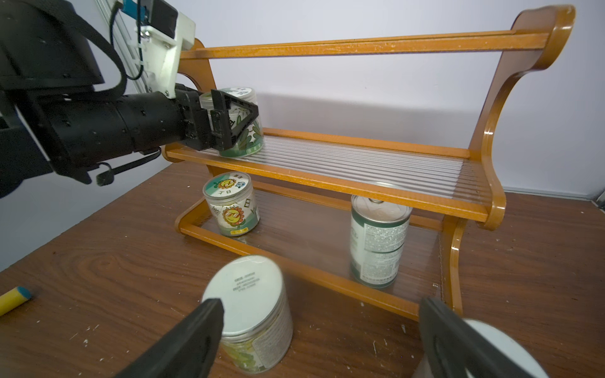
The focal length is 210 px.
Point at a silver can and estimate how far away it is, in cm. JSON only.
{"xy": [379, 219], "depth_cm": 25.1}
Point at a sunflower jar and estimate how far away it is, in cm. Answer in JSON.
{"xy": [227, 191], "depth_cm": 36.7}
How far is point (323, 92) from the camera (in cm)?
51.5
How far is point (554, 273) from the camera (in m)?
0.329
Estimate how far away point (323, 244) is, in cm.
40.2
